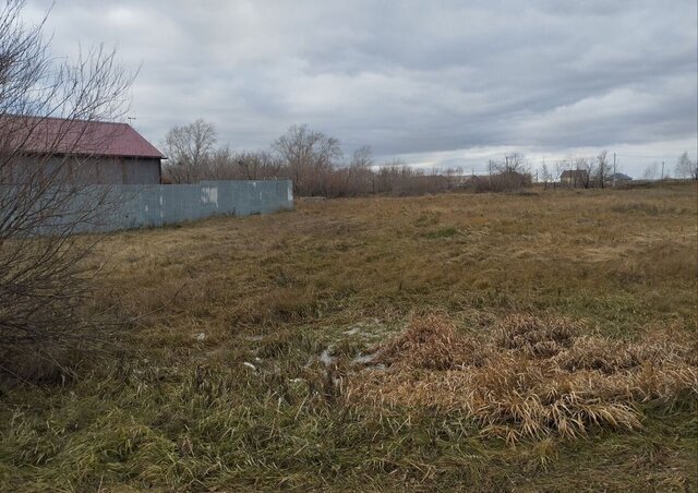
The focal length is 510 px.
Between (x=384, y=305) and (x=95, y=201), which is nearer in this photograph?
(x=95, y=201)

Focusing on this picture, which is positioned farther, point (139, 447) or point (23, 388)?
point (23, 388)

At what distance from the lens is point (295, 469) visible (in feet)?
10.7

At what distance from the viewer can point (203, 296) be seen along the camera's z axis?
27.8 ft

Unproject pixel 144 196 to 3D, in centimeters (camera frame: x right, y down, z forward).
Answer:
(-893, -217, 2220)

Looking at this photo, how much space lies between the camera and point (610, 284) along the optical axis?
914 centimetres

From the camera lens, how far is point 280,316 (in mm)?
7574

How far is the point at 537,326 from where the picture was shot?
595 centimetres

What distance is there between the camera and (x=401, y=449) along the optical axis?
3.41 metres

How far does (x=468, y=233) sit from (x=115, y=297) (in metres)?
10.9

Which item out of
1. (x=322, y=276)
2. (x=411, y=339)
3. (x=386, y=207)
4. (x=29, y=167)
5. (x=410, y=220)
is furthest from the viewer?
(x=386, y=207)

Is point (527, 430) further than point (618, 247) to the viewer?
No

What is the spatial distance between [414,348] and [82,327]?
134 inches

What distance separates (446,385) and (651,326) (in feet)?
12.2

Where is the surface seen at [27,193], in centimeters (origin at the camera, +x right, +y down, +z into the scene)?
(-282, -46, 446)

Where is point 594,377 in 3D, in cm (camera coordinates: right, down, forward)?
(202, 108, 418)

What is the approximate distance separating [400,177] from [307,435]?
66.5m

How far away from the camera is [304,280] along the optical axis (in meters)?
9.80

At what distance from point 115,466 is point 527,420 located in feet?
9.14

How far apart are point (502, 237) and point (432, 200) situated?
21.3 m

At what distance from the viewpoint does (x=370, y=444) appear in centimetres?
350

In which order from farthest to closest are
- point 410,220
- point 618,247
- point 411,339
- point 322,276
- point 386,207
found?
point 386,207
point 410,220
point 618,247
point 322,276
point 411,339

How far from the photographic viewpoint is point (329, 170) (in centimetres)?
5872
